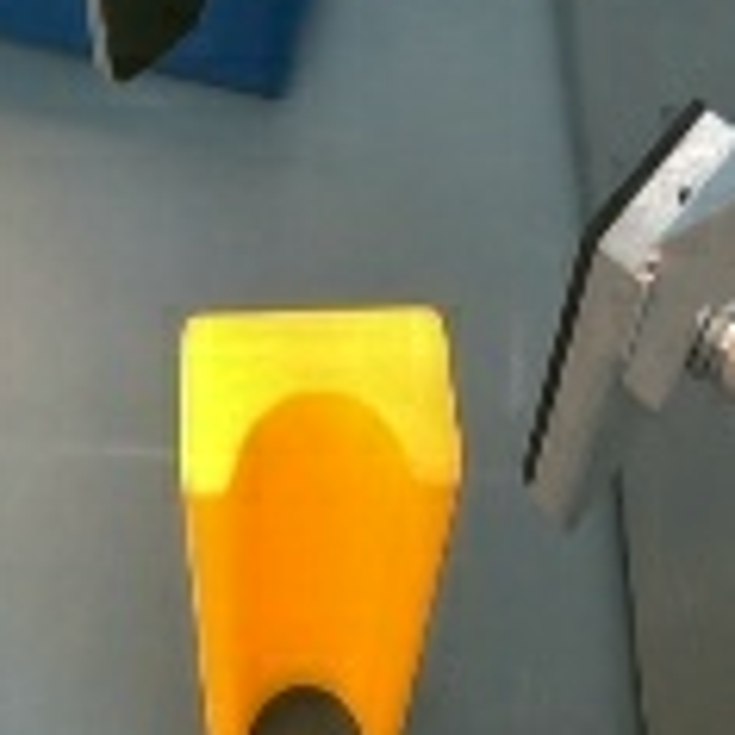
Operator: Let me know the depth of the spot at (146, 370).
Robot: 29.3cm
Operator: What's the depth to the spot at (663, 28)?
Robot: 33.3cm
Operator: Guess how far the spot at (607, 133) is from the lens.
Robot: 33.3cm
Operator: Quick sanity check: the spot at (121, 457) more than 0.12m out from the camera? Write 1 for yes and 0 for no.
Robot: 1
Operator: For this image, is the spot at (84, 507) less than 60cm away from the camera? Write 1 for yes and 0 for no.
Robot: 1
